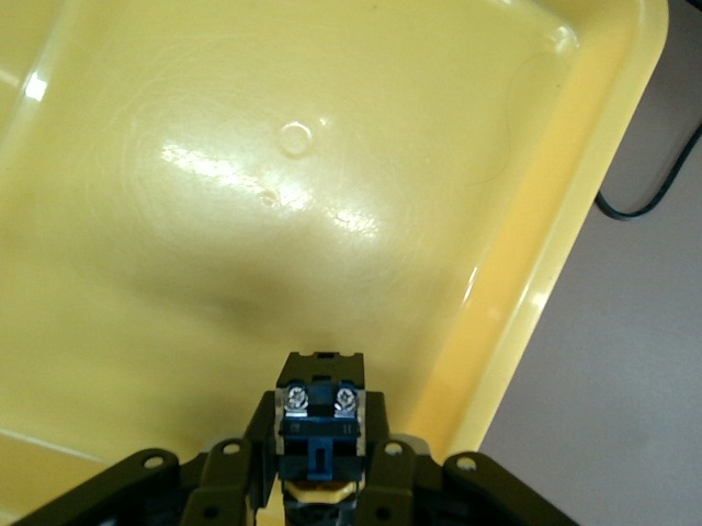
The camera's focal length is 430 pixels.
the yellow-capped button at 320,494 camera depth	5.1 in.
direct distance the spot at 451,161–the yellow-capped button at 320,494	6.1 in.
camera-to-spot at 246,398 distance	7.9 in.
the spot at 474,369-the spot at 621,343 closer to camera	The spot at 474,369.
estimated 3D distance, the spot at 103,298 to the spot at 132,175	2.2 in.
depth of the spot at 103,298	7.3 in.
